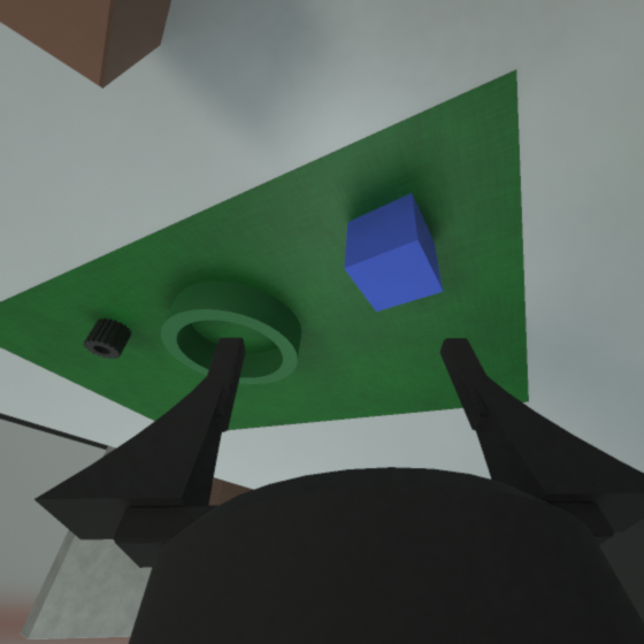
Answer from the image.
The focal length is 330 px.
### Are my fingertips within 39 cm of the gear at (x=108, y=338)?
yep

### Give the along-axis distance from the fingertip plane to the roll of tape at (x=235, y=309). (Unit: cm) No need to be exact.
about 9 cm

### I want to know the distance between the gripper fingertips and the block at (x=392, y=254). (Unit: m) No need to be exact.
about 0.06 m

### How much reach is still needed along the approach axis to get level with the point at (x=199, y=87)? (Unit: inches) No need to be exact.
about 3 in

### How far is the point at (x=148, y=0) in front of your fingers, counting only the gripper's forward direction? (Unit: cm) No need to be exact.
about 5 cm

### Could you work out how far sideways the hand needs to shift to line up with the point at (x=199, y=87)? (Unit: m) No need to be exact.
left by 0.05 m

